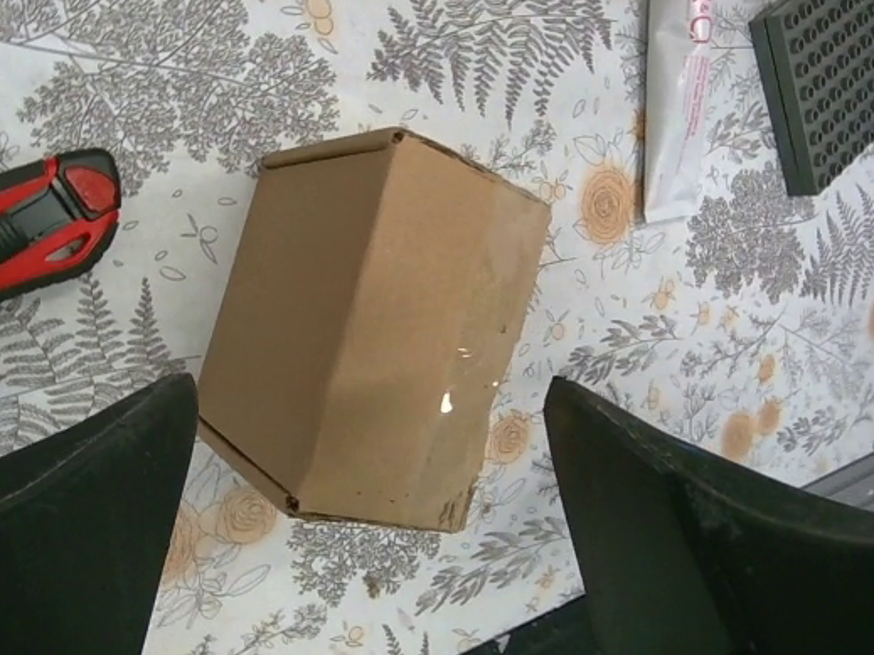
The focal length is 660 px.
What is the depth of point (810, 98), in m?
0.423
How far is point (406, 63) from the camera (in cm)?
29.5
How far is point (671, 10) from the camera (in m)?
0.354
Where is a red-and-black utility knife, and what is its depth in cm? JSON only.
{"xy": [29, 228], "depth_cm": 21.6}
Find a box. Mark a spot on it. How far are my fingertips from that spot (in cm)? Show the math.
Where the fingertips would meet: pixel (371, 394), depth ≈ 14.9 cm
Box: pixel (384, 273), depth ≈ 18.2 cm
Forward = object depth - fingertip depth = 18.2 - 14.9 = 3.3 cm
Right of the fingertips ≈ 0.3 cm
Down from the fingertips ≈ -2.9 cm
Total distance = sqrt(forward^2 + right^2 + down^2) = sqrt(3.3^2 + 0.3^2 + (-2.9)^2) = 4.4 cm
